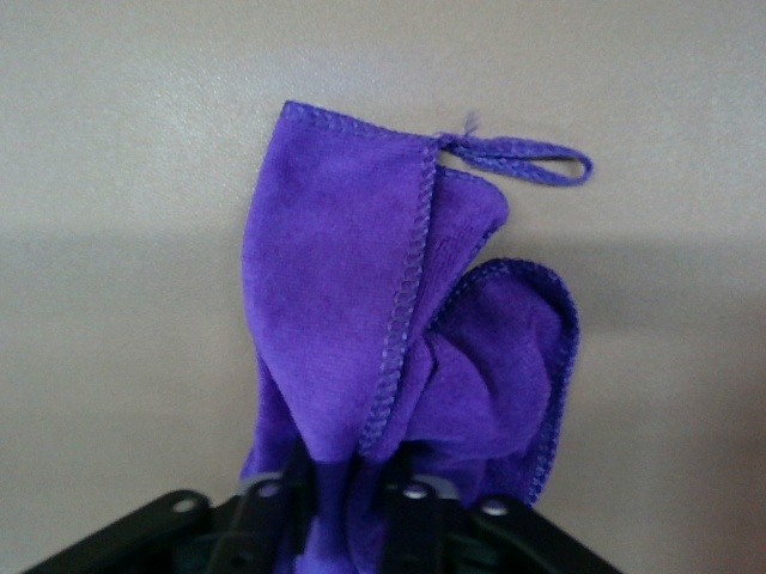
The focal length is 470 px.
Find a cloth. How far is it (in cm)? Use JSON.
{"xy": [387, 347], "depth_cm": 12.2}
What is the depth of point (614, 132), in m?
0.14
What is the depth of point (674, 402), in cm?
15.8
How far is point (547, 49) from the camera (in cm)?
14.1
